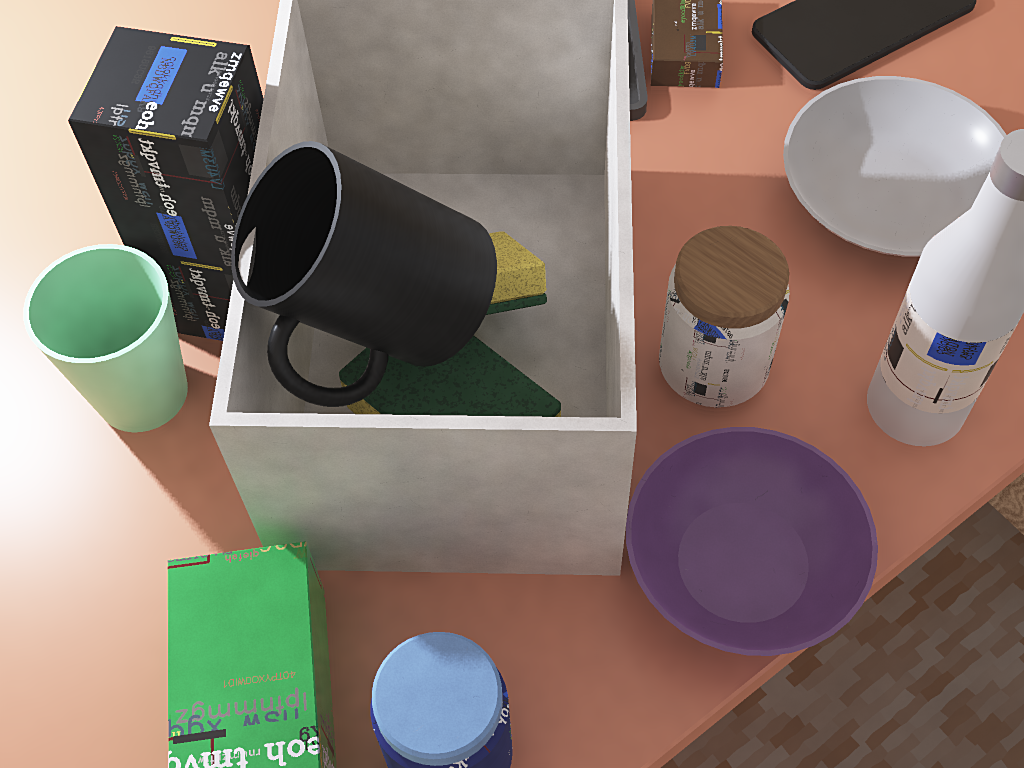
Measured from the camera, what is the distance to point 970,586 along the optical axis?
5.017 feet

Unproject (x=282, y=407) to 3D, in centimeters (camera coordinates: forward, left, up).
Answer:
(76.0, 13.0, -1.3)

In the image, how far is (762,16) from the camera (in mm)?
984

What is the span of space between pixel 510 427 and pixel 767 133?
16.08 inches

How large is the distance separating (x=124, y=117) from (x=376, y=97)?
20.6 cm

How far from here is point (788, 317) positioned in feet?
2.807

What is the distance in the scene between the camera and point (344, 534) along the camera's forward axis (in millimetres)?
730

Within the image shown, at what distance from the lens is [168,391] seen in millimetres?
801

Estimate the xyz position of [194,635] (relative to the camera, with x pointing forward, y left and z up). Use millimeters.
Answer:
(682, 162, -128)

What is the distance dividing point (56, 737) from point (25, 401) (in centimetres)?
21.9

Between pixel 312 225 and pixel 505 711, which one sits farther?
pixel 312 225

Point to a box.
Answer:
(686,43)

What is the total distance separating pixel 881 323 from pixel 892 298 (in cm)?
2.1

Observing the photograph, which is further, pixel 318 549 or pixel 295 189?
pixel 318 549

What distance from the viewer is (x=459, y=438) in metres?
0.632

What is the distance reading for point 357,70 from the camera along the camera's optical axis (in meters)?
0.837

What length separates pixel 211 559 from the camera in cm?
70.4

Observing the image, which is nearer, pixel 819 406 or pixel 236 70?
pixel 236 70
